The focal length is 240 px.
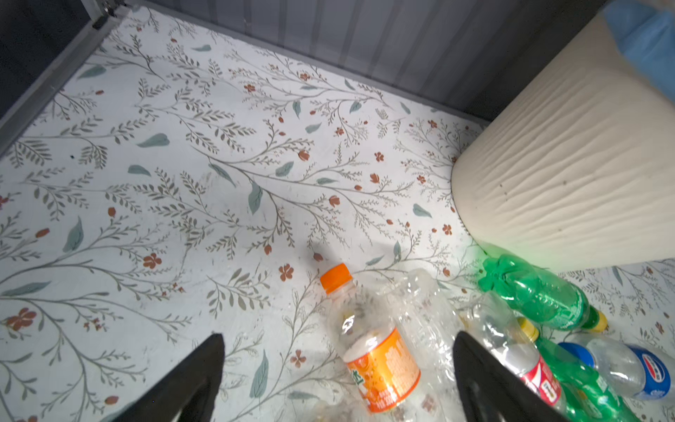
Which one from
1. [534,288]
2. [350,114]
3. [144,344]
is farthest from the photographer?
[350,114]

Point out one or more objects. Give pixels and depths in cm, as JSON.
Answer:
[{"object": "green bottle", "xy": [537, 292], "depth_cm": 27.4}, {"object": "orange-labelled bottle", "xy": [380, 365], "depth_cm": 19.6}]

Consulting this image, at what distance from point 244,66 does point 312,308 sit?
33.8 cm

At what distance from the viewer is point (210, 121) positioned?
30.6 cm

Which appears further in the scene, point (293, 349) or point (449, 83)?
point (449, 83)

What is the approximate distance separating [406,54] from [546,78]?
232mm

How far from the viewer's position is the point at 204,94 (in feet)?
1.049

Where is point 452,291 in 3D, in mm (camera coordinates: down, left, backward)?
(97, -149, -308)

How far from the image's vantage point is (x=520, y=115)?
10.85 inches

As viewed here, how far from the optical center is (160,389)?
0.066 meters

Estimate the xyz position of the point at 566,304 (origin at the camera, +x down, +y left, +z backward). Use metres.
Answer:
(0.102, -0.266, -0.276)

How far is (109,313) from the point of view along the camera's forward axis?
0.672ft

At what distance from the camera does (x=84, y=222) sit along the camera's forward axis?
0.226 meters

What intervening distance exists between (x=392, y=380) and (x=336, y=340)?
0.231ft

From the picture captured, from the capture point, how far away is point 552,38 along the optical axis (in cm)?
37.9

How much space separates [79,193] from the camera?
0.234 m

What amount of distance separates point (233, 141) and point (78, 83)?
181 mm
